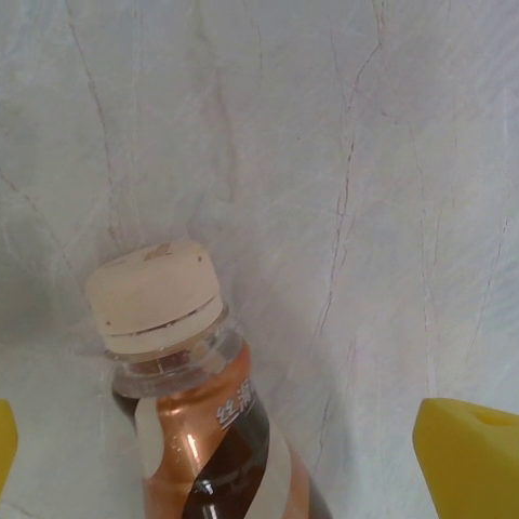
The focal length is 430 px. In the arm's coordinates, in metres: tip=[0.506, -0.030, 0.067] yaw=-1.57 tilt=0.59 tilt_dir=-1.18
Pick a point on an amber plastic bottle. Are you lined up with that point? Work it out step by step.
Amber plastic bottle: at (218, 462)
Spot straight below the gripper: (204, 411)
Offset right in the image ≈ 0.002 m
Offset up in the image ≈ -0.013 m
Image right, in the arm's axes = (cos(yaw), sin(yaw)) = (cos(-1.57), sin(-1.57)) = (0.001, -1.000)
Image up, in the arm's axes = (-sin(yaw), cos(yaw)) = (1.000, 0.001)
Move = offset right × image right + offset up × image up = 0.002 × (0.001, -1.000) + (-0.013) × (1.000, 0.001) = (-0.013, -0.002) m
New position = tip + move = (0.506, -0.030) + (-0.013, -0.002) = (0.493, -0.032) m
Length of the move = √((-0.013)² + (-0.002)²) = 0.013 m
Lined up (within 0.02 m)? 0.013 < 0.02, so yes
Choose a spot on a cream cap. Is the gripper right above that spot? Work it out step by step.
Cream cap: at (154, 297)
Spot straight below the gripper: (204, 411)
Offset right in the image ≈ -0.008 m
Offset up in the image ≈ 0.026 m
Image right, in the arm's axes = (cos(yaw), sin(yaw)) = (cos(-1.57), sin(-1.57)) = (0.001, -1.000)
Image up, in the arm's axes = (-sin(yaw), cos(yaw)) = (1.000, 0.001)
Move = offset right × image right + offset up × image up = -0.008 × (0.001, -1.000) + 0.026 × (1.000, 0.001) = (0.026, 0.008) m
New position = tip + move = (0.506, -0.030) + (0.026, 0.008) = (0.532, -0.022) m
Length of the move = √(0.026² + 0.008²) = 0.027 m
Lined up (within 0.02 m)? 0.027 ≥ 0.02, so no
